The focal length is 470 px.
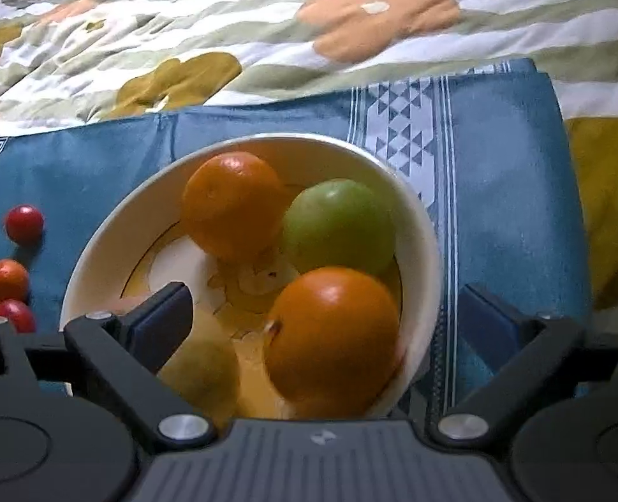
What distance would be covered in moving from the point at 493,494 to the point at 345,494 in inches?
0.68

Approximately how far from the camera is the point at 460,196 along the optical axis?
257 millimetres

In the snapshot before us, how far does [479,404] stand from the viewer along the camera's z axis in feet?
0.22

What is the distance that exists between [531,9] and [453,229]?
60.2 cm

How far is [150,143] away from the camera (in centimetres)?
36.3

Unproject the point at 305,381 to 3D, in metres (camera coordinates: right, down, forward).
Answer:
(-0.001, 0.049, 0.175)

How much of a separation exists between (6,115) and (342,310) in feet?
3.59

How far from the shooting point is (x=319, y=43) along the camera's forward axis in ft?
2.36

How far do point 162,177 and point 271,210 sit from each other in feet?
0.28

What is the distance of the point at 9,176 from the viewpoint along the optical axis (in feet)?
1.32

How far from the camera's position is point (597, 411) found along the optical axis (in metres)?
0.06

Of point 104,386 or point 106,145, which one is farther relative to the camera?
point 106,145

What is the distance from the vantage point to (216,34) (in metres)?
0.80

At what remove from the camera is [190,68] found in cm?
76.9

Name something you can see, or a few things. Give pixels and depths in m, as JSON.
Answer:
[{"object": "green apple", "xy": [339, 226], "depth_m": 0.212}, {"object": "cream bowl", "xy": [92, 270], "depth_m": 0.262}]

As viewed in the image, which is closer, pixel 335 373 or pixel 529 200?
pixel 335 373

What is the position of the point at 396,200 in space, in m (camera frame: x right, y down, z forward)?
(0.043, -0.024, 0.231)
